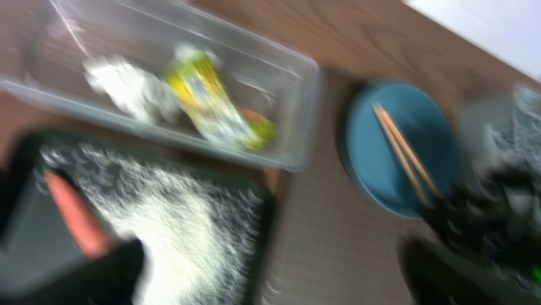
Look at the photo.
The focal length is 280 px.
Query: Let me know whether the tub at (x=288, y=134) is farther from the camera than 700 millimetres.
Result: no
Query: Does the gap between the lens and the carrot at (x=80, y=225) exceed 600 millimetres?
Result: no
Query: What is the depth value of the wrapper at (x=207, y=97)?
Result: about 316 millimetres
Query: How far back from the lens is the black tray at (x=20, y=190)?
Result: about 282 millimetres
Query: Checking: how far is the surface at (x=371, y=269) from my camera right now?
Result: about 413 millimetres
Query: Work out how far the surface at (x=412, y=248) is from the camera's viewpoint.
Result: about 91 millimetres
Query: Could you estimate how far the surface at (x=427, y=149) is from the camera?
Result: about 467 millimetres
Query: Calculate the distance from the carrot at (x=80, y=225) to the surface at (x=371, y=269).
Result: about 386 millimetres
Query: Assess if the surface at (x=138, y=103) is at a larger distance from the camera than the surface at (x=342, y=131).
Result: no
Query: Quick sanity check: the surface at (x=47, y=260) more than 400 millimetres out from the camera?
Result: no
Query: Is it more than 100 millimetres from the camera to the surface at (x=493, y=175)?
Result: yes
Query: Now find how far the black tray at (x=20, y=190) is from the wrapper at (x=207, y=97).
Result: about 216 millimetres
